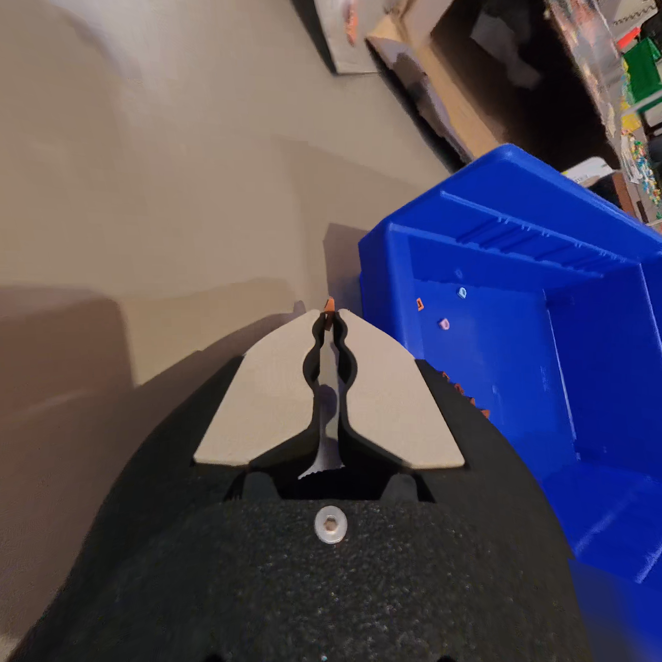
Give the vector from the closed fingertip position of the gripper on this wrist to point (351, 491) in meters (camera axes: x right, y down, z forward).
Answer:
(0.011, 0.096, 0.007)

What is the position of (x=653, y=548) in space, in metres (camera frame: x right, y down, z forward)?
(0.194, 0.131, 0.167)

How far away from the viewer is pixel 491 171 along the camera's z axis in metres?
0.12

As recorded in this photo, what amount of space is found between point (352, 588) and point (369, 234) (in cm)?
15.0

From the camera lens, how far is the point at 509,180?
12.2 centimetres

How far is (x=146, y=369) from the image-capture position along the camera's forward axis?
0.12m

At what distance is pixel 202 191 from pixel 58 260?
7.0 centimetres

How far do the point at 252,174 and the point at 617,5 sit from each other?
4.53 meters

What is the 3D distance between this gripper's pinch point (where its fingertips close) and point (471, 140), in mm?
279

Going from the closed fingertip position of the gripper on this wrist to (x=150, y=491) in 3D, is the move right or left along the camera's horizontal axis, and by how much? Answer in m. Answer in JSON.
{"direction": "left", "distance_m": 0.037}

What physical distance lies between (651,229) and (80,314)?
35.2 centimetres

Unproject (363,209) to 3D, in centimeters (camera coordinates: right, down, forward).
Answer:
(2.4, -8.8, 20.2)

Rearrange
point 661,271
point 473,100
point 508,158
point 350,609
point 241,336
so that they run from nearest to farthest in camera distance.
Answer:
1. point 350,609
2. point 508,158
3. point 241,336
4. point 661,271
5. point 473,100

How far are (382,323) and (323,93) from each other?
0.582ft

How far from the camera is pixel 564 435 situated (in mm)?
277

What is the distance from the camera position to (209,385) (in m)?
0.08

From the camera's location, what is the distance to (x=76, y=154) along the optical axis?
121 mm

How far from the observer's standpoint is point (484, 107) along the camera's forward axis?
31.4cm

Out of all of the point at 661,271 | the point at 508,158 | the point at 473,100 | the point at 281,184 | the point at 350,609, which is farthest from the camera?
the point at 473,100

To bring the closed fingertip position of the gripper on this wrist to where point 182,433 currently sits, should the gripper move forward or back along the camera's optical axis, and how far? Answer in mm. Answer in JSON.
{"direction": "back", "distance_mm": 75}

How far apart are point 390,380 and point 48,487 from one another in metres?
0.13

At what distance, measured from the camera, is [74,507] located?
103 millimetres

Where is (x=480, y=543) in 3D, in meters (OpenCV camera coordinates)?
(0.026, 0.037, 0.048)

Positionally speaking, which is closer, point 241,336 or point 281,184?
point 241,336

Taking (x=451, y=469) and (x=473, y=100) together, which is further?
(x=473, y=100)

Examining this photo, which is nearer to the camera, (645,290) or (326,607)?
(326,607)

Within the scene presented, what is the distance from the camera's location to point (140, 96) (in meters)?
0.14
